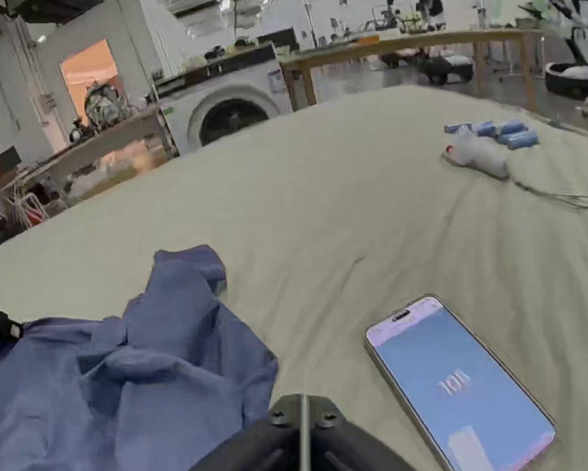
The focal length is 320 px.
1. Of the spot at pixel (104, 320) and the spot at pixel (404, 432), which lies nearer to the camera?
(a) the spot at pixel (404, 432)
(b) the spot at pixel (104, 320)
(a) the spot at pixel (404, 432)
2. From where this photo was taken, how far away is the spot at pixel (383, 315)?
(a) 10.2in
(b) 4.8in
(a) 10.2in
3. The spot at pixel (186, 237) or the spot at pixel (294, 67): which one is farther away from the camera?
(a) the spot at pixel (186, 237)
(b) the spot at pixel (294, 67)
(b) the spot at pixel (294, 67)
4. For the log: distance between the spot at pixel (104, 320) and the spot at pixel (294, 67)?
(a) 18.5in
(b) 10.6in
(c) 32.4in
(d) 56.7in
(d) 56.7in
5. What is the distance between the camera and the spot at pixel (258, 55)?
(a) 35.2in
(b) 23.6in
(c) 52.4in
(c) 52.4in
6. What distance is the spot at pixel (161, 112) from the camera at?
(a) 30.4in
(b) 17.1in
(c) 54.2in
(c) 54.2in
